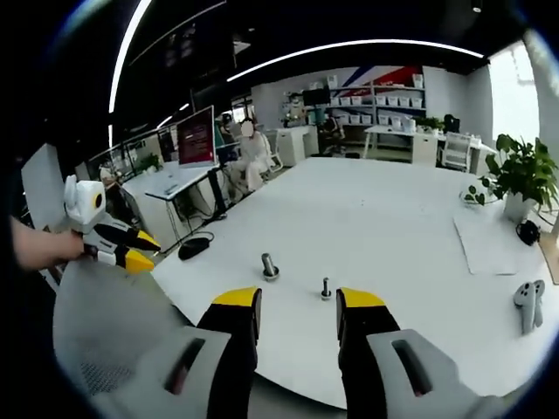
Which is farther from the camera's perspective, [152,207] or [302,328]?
[152,207]

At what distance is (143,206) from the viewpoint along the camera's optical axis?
1537 millimetres

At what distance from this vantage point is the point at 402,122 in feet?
9.536

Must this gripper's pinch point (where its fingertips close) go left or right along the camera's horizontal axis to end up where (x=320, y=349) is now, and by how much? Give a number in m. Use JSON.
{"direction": "right", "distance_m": 0.039}

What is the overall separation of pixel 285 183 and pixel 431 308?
2.632 feet

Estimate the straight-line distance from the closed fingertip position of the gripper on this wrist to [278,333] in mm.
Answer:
224

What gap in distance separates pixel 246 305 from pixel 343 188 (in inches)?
29.10

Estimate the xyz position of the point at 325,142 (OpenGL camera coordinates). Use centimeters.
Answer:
(88.4, 161.6, -425.8)

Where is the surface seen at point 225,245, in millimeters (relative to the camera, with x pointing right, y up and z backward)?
(-194, -114, -528)

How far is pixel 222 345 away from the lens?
0.170 ft

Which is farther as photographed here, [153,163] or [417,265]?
[153,163]

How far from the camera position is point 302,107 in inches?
160.35

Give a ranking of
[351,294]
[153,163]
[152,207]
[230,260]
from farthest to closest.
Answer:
[153,163], [152,207], [230,260], [351,294]

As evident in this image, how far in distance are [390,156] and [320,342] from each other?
3.895 m

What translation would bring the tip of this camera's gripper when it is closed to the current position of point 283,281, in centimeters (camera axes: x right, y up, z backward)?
(-2.5, -10.7, -25.5)

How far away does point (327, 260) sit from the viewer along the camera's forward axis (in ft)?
1.369

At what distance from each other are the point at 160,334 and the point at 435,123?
410.7 centimetres

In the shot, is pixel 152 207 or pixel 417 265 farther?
pixel 152 207

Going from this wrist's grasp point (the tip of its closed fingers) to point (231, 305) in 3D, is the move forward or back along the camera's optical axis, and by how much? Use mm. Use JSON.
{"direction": "back", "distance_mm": 47}

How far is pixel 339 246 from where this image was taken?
45.3 centimetres

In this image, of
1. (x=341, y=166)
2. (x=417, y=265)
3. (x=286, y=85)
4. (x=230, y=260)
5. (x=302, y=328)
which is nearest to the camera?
(x=302, y=328)

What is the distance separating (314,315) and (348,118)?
15.227 ft

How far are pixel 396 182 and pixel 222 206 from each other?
2.980ft

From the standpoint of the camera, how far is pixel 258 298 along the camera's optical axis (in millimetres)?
96

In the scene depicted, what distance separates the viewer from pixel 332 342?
0.788 ft

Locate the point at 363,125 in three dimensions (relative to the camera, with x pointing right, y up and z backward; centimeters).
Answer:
(182.2, 203.9, -390.8)

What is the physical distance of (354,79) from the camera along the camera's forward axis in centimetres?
349.2
